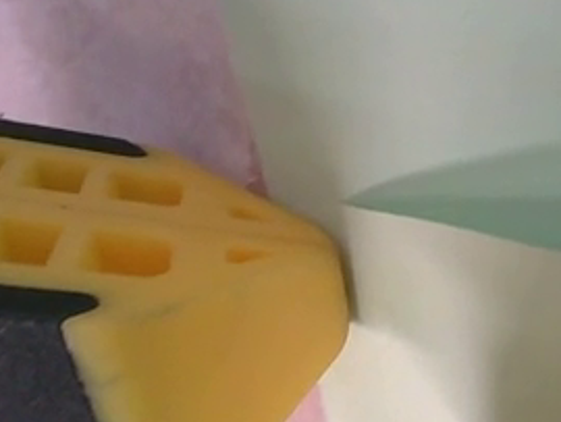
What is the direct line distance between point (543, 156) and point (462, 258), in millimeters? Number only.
19

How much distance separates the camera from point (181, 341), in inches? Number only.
3.7

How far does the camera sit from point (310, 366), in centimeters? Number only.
11.2

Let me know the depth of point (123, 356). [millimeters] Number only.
87

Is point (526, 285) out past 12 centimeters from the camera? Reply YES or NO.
NO

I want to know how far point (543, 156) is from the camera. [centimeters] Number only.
8.2

